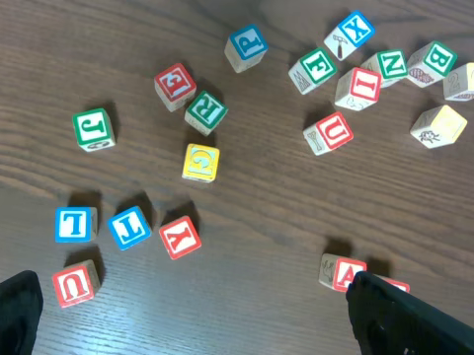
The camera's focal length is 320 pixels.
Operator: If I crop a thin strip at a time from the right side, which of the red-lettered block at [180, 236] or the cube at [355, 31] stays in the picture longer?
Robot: the red-lettered block
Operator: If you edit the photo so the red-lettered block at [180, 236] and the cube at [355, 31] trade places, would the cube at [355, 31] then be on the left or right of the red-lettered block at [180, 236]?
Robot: left
